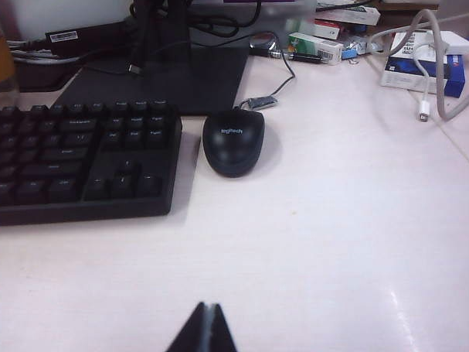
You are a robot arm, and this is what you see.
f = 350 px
The black mouse: still ahead of the fingertips after they advance 0.45 meters in the direction they face? Return JSON. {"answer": false}
How far forward of the tool tip is the black keyboard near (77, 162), along the tool axis in metres? Return JSON. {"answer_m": 0.198}
Sideways distance, fingertips to the black keyboard in metres? Return JSON. Use signs: + is left. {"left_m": 0.133}
Is the pointing axis of your fingers within 0.025 meters of the black mouse? Return JSON. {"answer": false}
